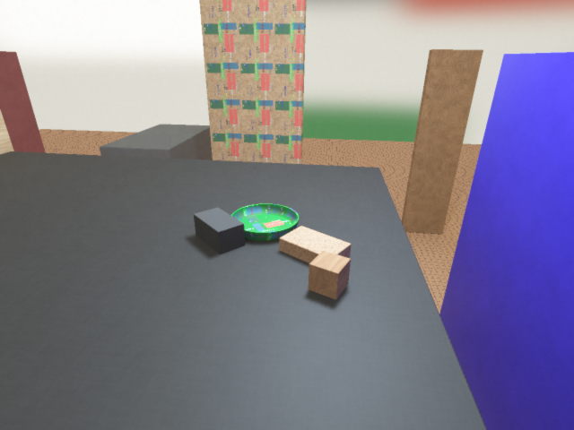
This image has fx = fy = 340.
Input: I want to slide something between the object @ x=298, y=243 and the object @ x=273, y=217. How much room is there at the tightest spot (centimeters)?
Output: 1.3
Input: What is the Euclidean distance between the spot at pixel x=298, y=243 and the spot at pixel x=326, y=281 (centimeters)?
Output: 10.1
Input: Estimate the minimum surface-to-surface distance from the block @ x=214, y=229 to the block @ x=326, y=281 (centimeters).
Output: 14.2
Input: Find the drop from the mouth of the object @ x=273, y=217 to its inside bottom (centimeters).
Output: 1.9
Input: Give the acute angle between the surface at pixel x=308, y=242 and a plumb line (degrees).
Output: 90
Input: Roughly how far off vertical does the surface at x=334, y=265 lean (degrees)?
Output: 90
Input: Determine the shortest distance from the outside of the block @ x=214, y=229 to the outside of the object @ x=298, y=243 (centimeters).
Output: 5.8
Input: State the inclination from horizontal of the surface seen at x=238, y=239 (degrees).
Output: 90
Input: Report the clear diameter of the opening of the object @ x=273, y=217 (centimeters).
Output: 11.7
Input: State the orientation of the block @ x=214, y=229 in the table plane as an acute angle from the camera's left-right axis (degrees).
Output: 50
